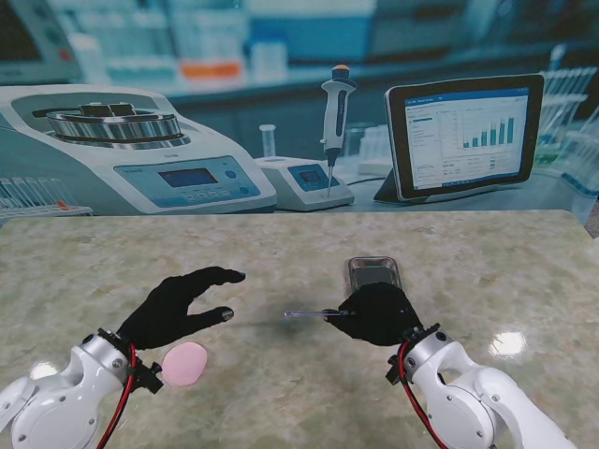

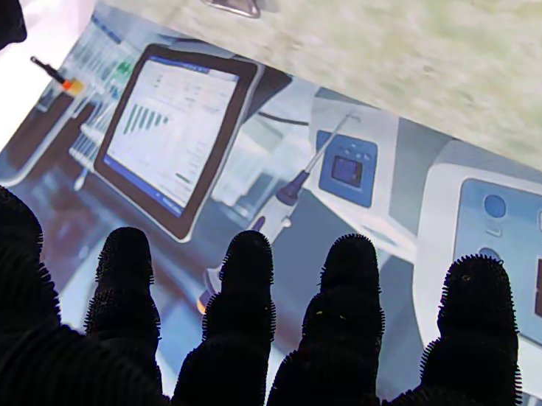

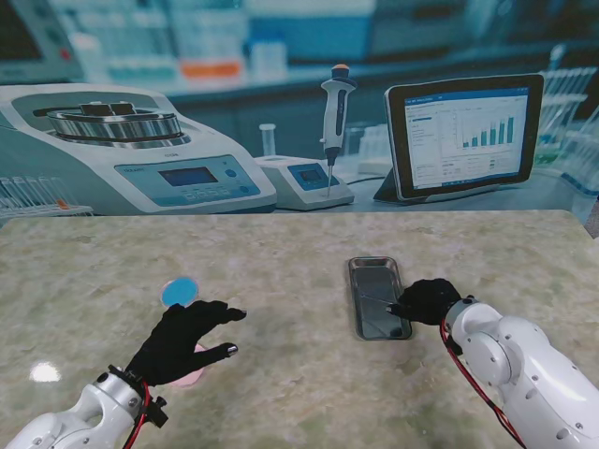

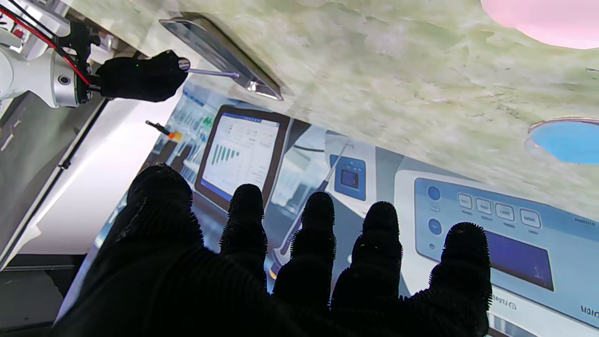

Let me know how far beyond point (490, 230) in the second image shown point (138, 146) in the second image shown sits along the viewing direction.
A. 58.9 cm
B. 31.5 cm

B

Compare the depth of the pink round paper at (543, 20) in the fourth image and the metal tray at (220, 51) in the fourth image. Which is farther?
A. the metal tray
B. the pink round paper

A

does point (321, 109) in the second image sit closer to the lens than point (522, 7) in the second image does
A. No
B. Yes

A

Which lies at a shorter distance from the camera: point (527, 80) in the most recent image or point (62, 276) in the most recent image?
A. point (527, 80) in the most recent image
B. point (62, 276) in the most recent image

A

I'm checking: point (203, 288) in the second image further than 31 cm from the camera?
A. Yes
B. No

A

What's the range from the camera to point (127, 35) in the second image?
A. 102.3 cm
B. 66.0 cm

A

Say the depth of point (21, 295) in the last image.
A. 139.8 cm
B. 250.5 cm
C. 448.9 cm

B

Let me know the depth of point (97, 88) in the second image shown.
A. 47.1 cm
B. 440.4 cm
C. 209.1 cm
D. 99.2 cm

D

